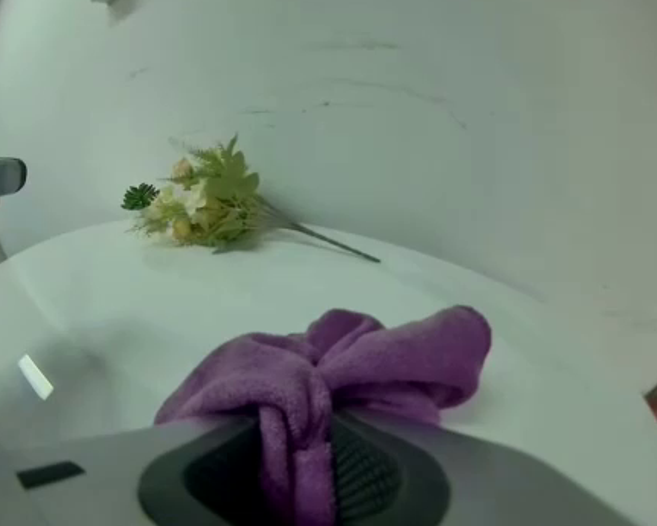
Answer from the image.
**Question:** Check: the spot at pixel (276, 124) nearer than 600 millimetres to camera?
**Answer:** yes

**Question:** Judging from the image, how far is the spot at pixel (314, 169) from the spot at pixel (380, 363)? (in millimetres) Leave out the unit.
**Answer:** 317

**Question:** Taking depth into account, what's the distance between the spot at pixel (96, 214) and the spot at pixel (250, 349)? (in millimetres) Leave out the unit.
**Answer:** 774

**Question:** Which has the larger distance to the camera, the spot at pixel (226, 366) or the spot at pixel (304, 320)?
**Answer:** spot at pixel (304, 320)

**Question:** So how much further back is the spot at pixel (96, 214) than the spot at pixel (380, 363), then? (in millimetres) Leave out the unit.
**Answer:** 389

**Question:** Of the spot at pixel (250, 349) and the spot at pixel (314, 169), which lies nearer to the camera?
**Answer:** spot at pixel (250, 349)

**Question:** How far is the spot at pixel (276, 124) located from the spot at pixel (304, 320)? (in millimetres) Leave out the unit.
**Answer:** 306

